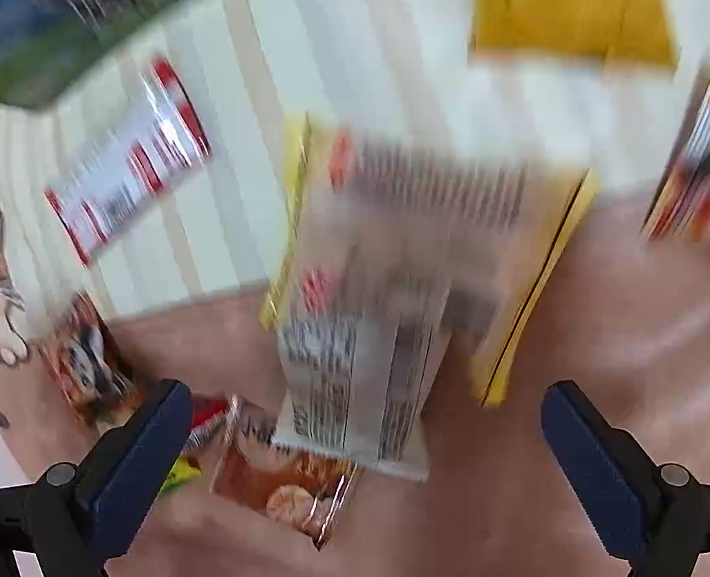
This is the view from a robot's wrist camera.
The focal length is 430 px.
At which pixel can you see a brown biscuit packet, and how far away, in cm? (x=285, y=490), 23 centimeters
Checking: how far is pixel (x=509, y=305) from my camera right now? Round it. 16 centimeters
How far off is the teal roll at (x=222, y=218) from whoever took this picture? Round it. not visible
